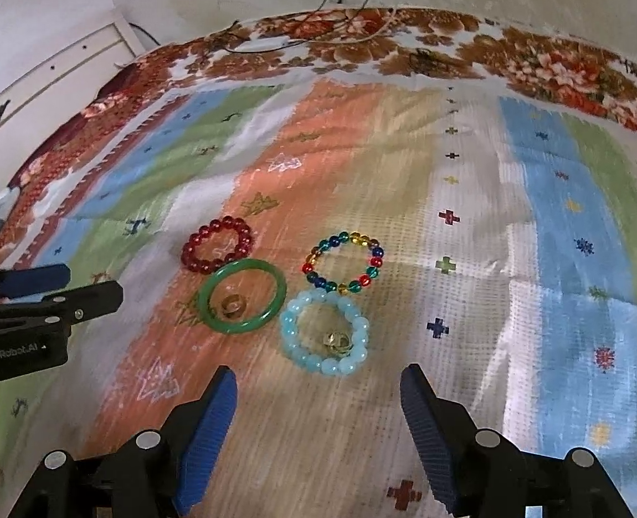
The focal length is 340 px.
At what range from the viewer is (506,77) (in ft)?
1.696

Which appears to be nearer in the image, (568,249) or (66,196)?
(568,249)

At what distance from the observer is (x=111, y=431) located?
7.83 inches

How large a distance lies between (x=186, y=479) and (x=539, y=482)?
0.086 metres

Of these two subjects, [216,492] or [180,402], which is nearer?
[216,492]

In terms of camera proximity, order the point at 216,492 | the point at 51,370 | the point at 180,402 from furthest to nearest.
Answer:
the point at 51,370, the point at 180,402, the point at 216,492

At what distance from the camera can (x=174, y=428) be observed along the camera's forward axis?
0.259 ft

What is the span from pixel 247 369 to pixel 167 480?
169 millimetres

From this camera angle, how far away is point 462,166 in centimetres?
34.3

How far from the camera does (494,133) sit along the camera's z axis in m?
0.387

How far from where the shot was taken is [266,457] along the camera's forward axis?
0.183 m

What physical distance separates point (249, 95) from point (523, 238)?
520mm

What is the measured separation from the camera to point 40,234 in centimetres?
41.1

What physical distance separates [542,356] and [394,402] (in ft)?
0.371

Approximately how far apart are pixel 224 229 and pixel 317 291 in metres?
0.129

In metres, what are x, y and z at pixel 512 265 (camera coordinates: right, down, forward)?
(0.158, 0.003, 0.246)

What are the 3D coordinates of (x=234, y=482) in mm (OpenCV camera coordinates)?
(-53, 136, 173)

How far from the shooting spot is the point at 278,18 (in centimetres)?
81.3

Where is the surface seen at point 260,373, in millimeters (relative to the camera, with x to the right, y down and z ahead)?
(-41, 78, 223)

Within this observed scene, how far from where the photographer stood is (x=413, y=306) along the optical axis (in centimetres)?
24.0

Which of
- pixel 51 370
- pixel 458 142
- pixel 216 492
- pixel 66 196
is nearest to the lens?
pixel 216 492

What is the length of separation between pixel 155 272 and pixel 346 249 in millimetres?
184

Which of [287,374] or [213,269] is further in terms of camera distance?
[213,269]
